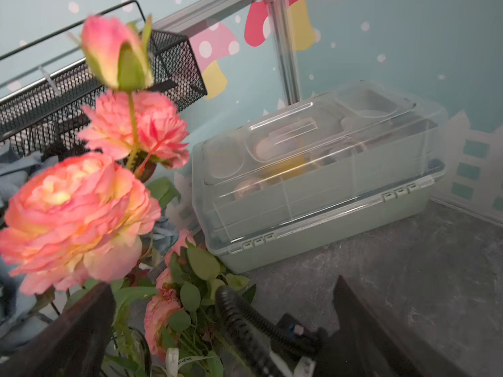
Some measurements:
Input: Which of the long green stem located at (130, 101) or the plastic box located at (353, 144) is the shorter distance from the camera? Use a full sentence.
Output: In this photo, of the long green stem located at (130, 101) and the plastic box located at (353, 144), the one closer to the camera is the long green stem.
Input: how big is the plastic box located at (353, 144) lengthwise
(Unit: millimeters) Use a full sentence.
Output: The object referred to as the plastic box located at (353, 144) is roughly 395 mm long.
